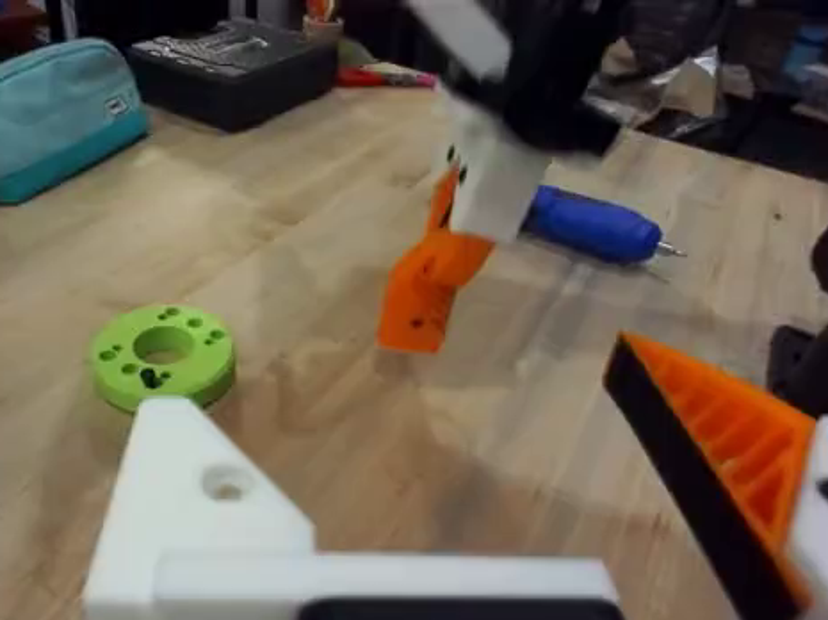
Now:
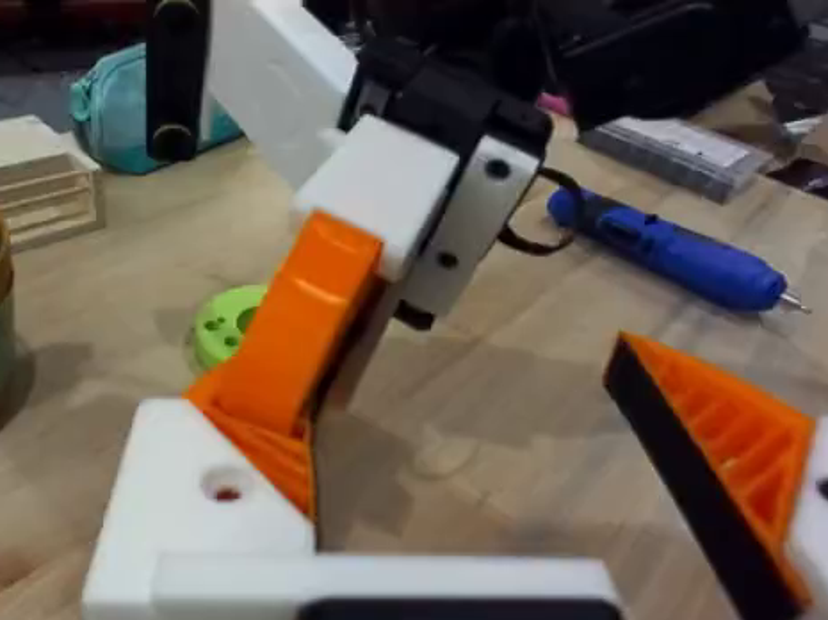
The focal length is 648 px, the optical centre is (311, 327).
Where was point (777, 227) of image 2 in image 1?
[649, 178]
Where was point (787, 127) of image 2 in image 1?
[650, 80]
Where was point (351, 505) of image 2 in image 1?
hidden
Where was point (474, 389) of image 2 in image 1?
[384, 378]
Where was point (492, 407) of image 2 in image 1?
[403, 393]
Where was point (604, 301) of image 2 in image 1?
[499, 272]
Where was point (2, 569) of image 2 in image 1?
out of view
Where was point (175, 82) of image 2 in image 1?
moved
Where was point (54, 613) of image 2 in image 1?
out of view
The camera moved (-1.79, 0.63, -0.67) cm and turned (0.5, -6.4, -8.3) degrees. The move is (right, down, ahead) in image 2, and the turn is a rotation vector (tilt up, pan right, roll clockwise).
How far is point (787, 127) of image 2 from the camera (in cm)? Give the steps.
In image 1: (650, 80)
Lens distortion: small
Without the rotation = (650, 80) rotated by (-0.5, 6.4, 8.3) degrees = (782, 129)
Parallax in x = 782 - 787 = -5 px, too small to triangulate
Depth ≈ 139.7 cm
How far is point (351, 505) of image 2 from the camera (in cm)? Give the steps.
In image 1: hidden, so can't triangulate
Depth ≈ 34.5 cm
